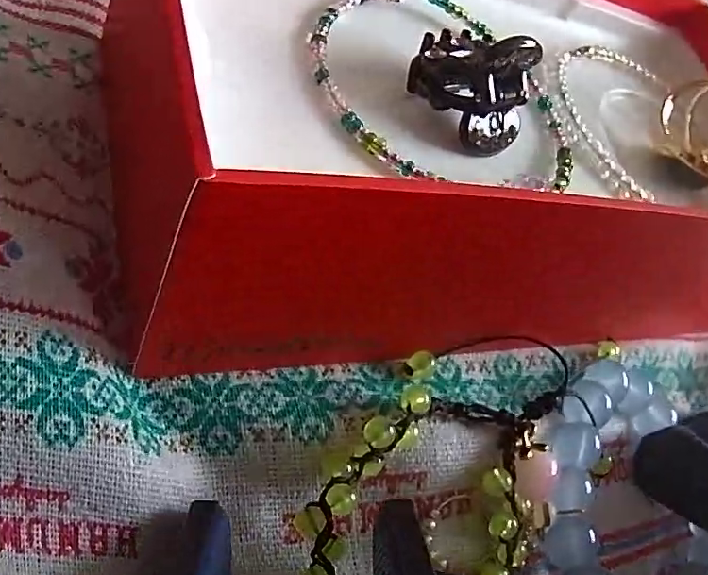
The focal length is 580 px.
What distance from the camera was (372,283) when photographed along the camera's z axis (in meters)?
0.111

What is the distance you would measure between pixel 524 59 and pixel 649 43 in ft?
0.300

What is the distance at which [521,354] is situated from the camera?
0.521ft

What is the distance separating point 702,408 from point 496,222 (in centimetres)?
11.5

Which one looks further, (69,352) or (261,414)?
(261,414)

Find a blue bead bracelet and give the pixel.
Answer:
[602, 518]

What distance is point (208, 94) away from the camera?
0.114 m

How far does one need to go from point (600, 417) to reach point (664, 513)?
0.108ft

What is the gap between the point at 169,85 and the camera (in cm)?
9.1

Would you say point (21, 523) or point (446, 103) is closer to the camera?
point (21, 523)

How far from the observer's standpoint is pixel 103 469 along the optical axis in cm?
10.3

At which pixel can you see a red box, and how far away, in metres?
[403,273], 0.112 metres

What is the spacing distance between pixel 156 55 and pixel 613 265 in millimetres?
93

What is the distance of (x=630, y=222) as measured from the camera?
0.115m

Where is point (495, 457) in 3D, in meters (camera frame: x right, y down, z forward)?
(0.030, 0.035, 0.140)

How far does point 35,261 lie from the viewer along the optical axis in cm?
11.1

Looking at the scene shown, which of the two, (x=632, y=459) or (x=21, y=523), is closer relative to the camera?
(x=21, y=523)

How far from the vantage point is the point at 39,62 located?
0.137 m

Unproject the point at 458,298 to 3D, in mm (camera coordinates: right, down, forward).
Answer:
(19, 2, 125)
